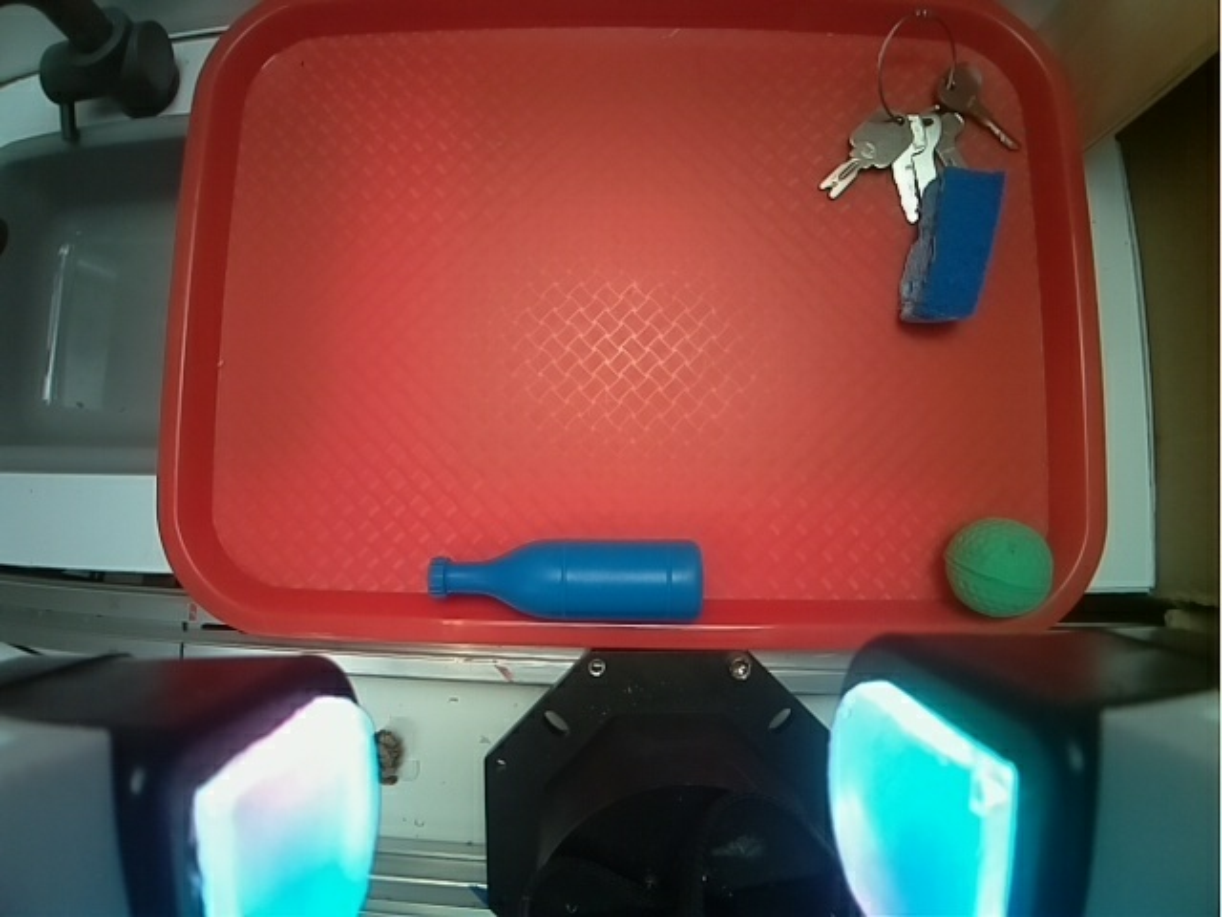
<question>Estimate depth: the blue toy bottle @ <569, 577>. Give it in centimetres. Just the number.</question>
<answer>26.1</answer>
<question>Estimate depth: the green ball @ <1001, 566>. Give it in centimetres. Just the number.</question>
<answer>25.9</answer>
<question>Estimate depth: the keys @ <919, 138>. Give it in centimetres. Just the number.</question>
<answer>28.4</answer>
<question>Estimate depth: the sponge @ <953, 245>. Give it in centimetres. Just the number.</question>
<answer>26.4</answer>
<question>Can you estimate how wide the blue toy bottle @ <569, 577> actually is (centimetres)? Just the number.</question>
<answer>3.3</answer>
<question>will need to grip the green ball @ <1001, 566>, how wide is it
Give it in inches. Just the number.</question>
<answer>1.8</answer>
